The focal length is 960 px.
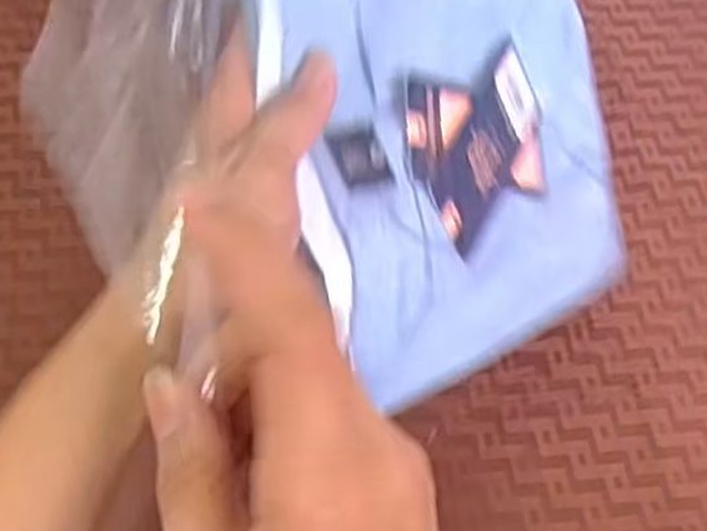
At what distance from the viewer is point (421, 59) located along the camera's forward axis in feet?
1.310

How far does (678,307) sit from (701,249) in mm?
44

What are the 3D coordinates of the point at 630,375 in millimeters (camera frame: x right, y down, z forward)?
(147, 58, 518)

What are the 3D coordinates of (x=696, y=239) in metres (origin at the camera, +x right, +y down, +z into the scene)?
(0.198, -0.015, 0.564)

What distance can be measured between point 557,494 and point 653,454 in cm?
5.7

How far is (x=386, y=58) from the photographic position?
1.256ft

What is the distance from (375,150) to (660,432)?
0.239m

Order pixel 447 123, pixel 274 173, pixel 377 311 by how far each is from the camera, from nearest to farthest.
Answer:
pixel 274 173 → pixel 377 311 → pixel 447 123

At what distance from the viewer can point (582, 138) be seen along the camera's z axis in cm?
50.7

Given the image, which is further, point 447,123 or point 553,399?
point 553,399

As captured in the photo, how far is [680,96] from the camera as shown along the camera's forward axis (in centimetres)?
61.7

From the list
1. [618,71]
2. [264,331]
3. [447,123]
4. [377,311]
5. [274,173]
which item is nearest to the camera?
[264,331]

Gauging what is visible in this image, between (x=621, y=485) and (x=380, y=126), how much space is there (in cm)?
23.2

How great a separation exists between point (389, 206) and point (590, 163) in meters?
0.182

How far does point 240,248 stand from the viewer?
218 millimetres

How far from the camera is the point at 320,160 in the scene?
35.1 cm

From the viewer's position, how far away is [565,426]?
500mm

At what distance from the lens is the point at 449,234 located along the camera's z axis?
1.302 feet

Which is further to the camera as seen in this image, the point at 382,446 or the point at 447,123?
the point at 447,123

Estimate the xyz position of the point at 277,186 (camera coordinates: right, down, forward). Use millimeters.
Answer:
(-25, -26, 315)

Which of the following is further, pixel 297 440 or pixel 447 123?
pixel 447 123

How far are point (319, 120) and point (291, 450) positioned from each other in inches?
6.10

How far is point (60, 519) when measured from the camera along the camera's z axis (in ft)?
0.912
